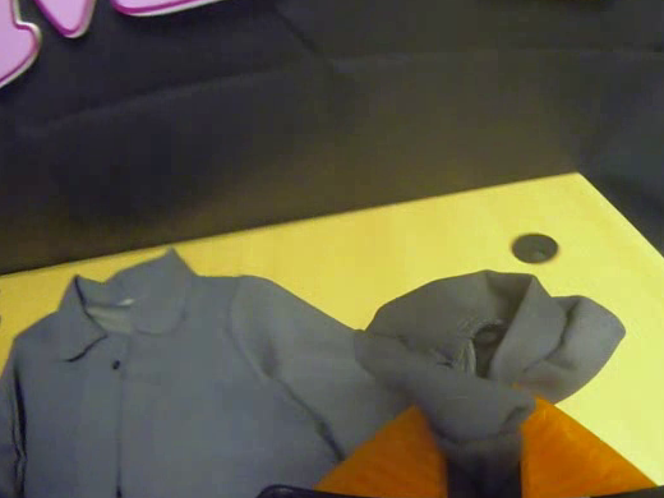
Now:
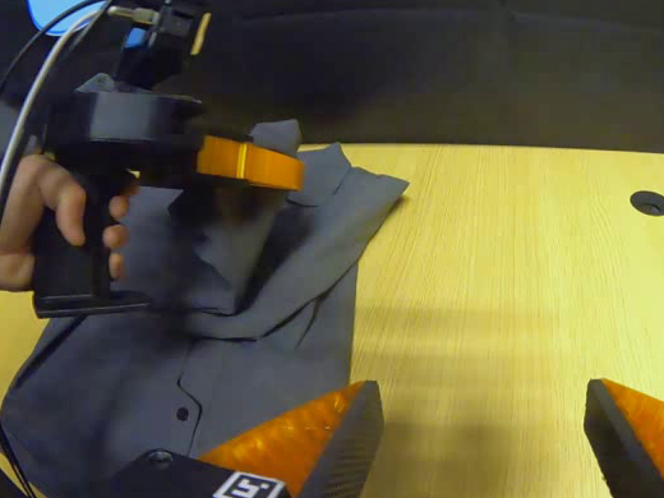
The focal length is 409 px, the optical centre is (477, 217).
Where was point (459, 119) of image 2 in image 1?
[296, 195]
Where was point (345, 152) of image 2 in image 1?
[184, 257]
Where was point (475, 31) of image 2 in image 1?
[289, 92]
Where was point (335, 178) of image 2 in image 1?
[180, 295]
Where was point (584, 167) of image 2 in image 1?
[452, 222]
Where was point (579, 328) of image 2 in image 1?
hidden
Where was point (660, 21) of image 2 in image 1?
[511, 38]
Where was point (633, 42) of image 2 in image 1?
[481, 69]
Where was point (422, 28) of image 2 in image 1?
[226, 101]
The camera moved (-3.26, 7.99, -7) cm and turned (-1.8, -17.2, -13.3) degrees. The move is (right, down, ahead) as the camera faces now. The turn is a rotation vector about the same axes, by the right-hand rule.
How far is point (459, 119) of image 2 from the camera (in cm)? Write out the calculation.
In image 1: (296, 195)
Lens distortion: too large to triangulate
Depth ≈ 56.4 cm
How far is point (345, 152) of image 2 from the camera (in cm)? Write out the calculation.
In image 1: (184, 257)
Lens distortion: too large to triangulate
Depth ≈ 59.0 cm
